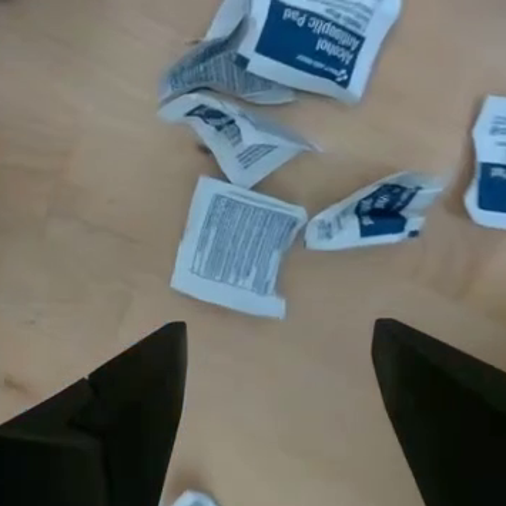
**If this image were a map with north pointing down, which of the small white packet at (377, 218) or the white pad packet at (312, 40) would lie further north?**
the small white packet

**With y measured upward from the image's bottom edge, is the y of the small white packet at (377, 218) less than the y of the white pad packet at (312, 40)?**
yes

